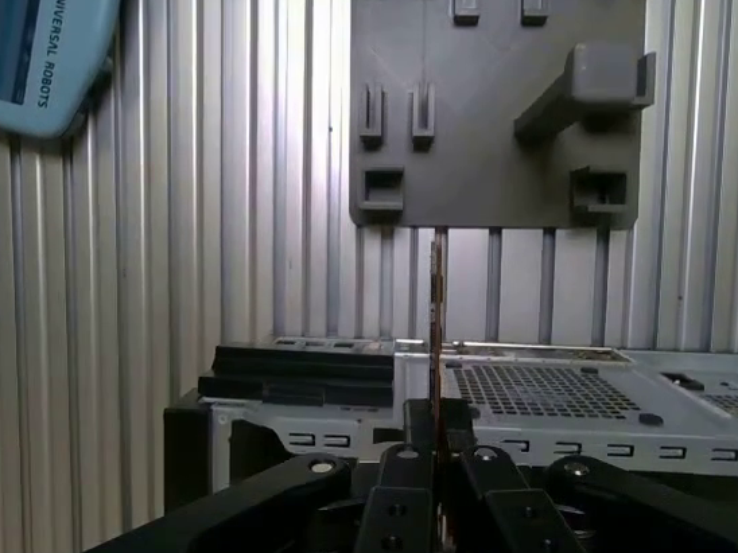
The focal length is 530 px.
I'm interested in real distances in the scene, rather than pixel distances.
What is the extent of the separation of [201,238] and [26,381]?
0.18 metres

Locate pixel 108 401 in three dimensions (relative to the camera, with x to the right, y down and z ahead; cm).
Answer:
(-19.9, 9.6, 41.4)

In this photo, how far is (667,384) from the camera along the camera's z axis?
11.42 inches

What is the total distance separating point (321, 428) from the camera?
0.742 ft

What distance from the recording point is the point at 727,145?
0.37 meters

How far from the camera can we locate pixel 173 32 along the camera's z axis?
38.9 centimetres

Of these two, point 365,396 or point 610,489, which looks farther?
point 365,396

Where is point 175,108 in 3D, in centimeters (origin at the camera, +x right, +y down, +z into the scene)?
(-14.1, -12.3, 39.3)

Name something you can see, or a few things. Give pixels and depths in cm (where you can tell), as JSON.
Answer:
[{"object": "thin dark strip", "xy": [438, 310]}, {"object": "grey tray", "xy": [501, 147], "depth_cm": 37.3}]

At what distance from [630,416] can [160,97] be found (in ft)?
1.21

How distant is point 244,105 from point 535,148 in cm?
21.2

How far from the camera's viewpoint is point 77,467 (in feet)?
1.38

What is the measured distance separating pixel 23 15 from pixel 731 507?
506mm

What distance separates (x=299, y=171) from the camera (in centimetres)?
39.0

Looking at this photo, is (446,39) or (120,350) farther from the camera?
(120,350)

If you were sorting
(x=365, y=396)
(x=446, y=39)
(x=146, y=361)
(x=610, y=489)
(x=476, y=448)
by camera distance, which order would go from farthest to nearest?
(x=146, y=361) → (x=446, y=39) → (x=365, y=396) → (x=476, y=448) → (x=610, y=489)

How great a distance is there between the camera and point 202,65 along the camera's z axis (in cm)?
38.9

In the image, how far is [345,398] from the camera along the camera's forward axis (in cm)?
24.4
